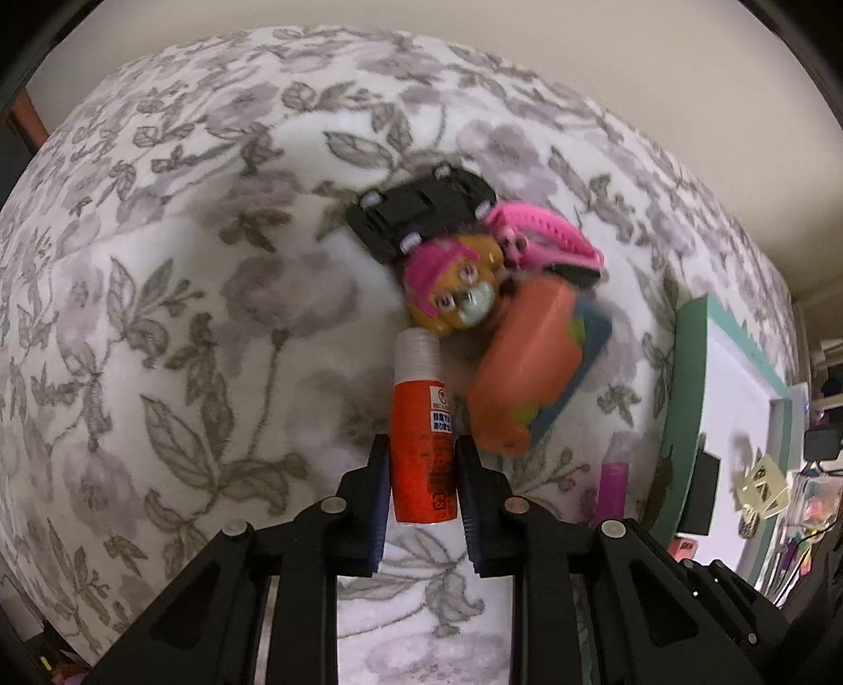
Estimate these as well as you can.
The floral blanket at (197, 324) — depth?
[A] 13.0 centimeters
[B] 6.4 centimeters
Answer: A
Give an estimate of the distance between the floral blanket at (197, 324) and the orange glue tube at (420, 424).
[A] 26.6 centimeters
[B] 11.7 centimeters
[C] 17.6 centimeters
[D] 40.2 centimeters
Answer: B
Planning a pinch grasp on the orange glue tube at (420, 424): how wide is it?
[A] 2.2 centimeters
[B] 3.9 centimeters
[C] 7.2 centimeters
Answer: A
